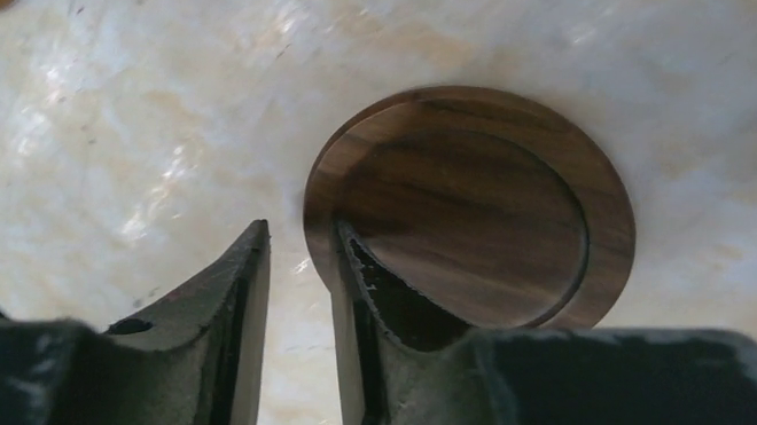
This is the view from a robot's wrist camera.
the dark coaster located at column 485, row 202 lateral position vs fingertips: Right 5.1 centimetres
